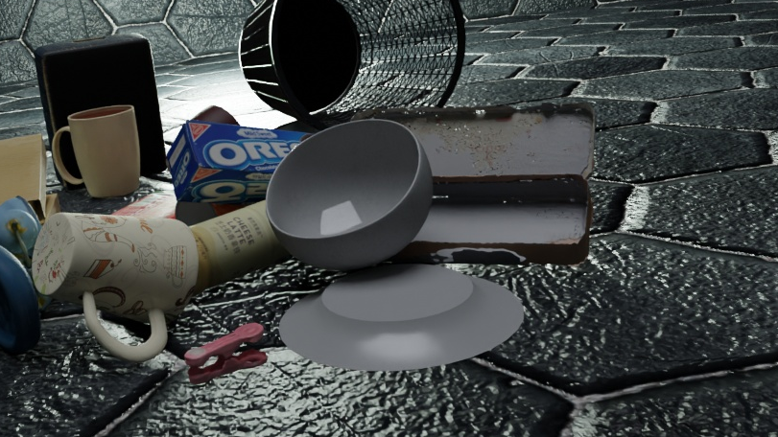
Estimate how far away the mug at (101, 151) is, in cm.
110.1
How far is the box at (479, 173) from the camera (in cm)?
74.4
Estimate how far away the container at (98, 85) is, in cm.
116.6
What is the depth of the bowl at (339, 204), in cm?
70.0
